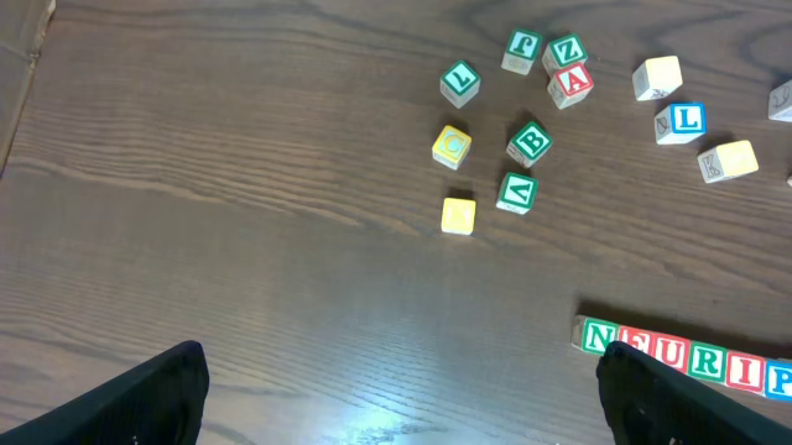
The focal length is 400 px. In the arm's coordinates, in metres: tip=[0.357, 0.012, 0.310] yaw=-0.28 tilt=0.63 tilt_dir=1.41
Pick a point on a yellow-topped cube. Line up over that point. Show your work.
Yellow-topped cube: at (452, 144)
Where the gripper would land: (425, 307)
Offset right in the image ≈ 0.029 m
Offset up in the image ≈ 0.160 m
Image right, in the arm's axes = (cos(yaw), sin(yaw)) = (cos(-0.28), sin(-0.28)) = (0.961, -0.276)
Image up, in the arm's axes = (-sin(yaw), cos(yaw)) = (0.276, 0.961)
Move = offset right · image right + offset up · image up = 0.029 · (0.961, -0.276) + 0.160 · (0.276, 0.961) = (0.072, 0.146) m
Goal = tip + move = (0.357, 0.012) + (0.072, 0.146) = (0.429, 0.158) m
Length of the move = √(0.072² + 0.146²) = 0.163 m
Lined up already (within 0.02 m)? 0.163 ≥ 0.02, so no
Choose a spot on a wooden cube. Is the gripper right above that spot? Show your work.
Wooden cube: at (460, 80)
Where the gripper would land: (425, 307)
Offset right in the image ≈ 0.038 m
Offset up in the image ≈ 0.226 m
Image right, in the arm's axes = (cos(yaw), sin(yaw)) = (cos(-0.28), sin(-0.28)) = (0.961, -0.276)
Image up, in the arm's axes = (-sin(yaw), cos(yaw)) = (0.276, 0.961)
Move = offset right · image right + offset up · image up = 0.038 · (0.961, -0.276) + 0.226 · (0.276, 0.961) = (0.099, 0.207) m
Goal = tip + move = (0.357, 0.012) + (0.099, 0.207) = (0.456, 0.219) m
Length of the move = √(0.099² + 0.207²) = 0.229 m
Lined up (within 0.02 m)? 0.229 ≥ 0.02, so no
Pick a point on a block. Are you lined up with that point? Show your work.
Block: at (658, 74)
Where the gripper would land: (425, 307)
Offset right in the image ≈ 0.228 m
Offset up in the image ≈ 0.224 m
Image right, in the arm's axes = (cos(yaw), sin(yaw)) = (cos(-0.28), sin(-0.28)) = (0.961, -0.276)
Image up, in the arm's axes = (-sin(yaw), cos(yaw)) = (0.276, 0.961)
Move = offset right · image right + offset up · image up = 0.228 · (0.961, -0.276) + 0.224 · (0.276, 0.961) = (0.281, 0.152) m
Goal = tip + move = (0.357, 0.012) + (0.281, 0.152) = (0.638, 0.164) m
Length of the move = √(0.281² + 0.152²) = 0.319 m
Lined up (within 0.02 m)? 0.319 ≥ 0.02, so no
